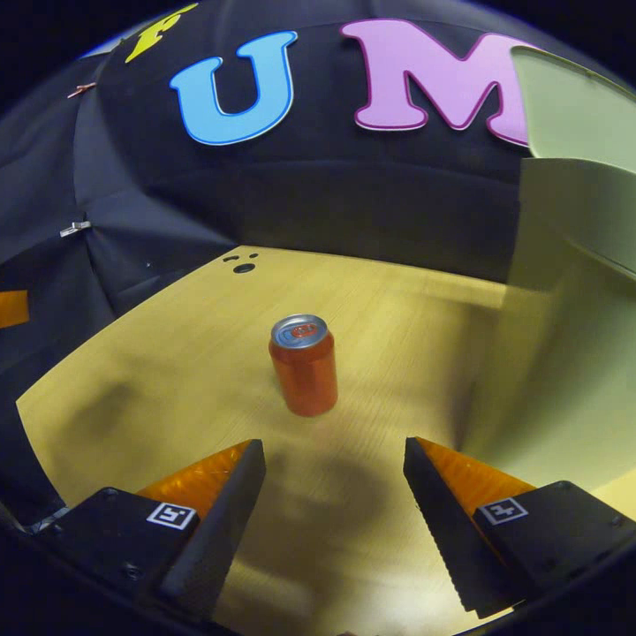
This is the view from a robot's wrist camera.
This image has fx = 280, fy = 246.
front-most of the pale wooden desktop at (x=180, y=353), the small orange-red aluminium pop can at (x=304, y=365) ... The small orange-red aluminium pop can
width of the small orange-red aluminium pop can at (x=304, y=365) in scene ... 5.9 cm
